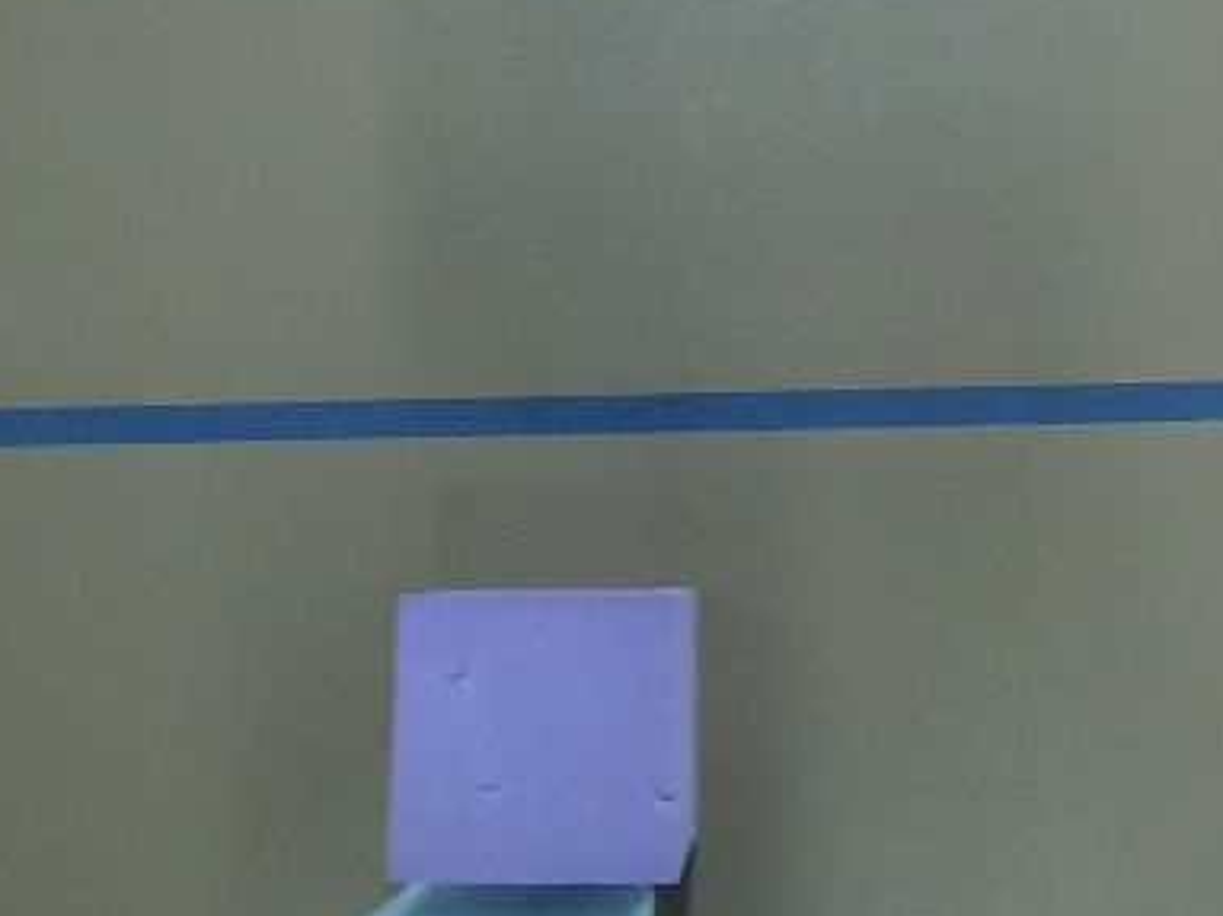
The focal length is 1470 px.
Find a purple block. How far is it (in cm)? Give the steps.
Pixel: (544, 751)
Edge pixels: (542, 592), (542, 882)
Apparent size = 882 − 592 = 290 px
Actual size ≈ 6.0 cm
Depth = focal length × actual size ÷ apparent size = 1470 × 6.0 ÷ 290 = 30.4 cm
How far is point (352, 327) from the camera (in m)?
0.390
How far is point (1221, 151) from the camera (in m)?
0.387
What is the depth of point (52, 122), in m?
0.401
